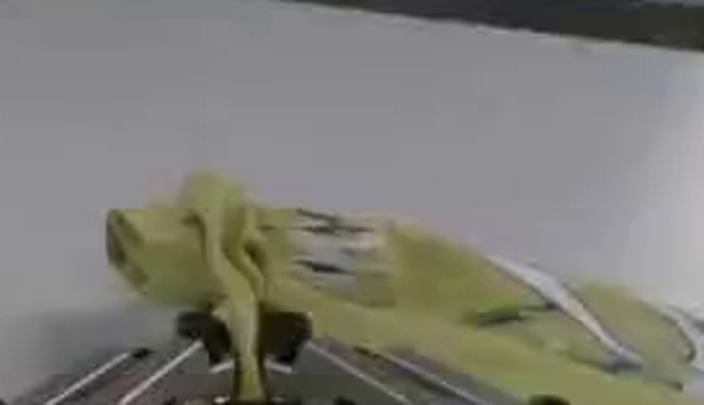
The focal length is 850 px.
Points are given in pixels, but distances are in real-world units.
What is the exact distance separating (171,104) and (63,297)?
0.573ft

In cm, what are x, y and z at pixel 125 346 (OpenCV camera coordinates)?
(-7.4, 4.7, 27.5)

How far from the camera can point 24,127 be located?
1.306 feet

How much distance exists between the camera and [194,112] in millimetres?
440

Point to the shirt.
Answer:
(537,383)

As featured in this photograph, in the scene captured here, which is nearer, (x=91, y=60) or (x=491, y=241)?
(x=491, y=241)

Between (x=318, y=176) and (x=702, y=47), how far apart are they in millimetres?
1228

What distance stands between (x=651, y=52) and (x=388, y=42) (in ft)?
0.590

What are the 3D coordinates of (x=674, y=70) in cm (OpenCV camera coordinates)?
(20.1, -8.6, 58.4)

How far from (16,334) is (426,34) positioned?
15.54 inches

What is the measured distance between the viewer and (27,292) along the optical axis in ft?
0.949

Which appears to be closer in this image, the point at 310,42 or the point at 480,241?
the point at 480,241

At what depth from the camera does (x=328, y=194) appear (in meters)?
0.382

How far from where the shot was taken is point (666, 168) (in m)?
0.453

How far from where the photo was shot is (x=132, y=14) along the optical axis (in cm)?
56.6

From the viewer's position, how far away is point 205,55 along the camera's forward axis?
20.20 inches

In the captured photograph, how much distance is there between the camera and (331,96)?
1.574 ft
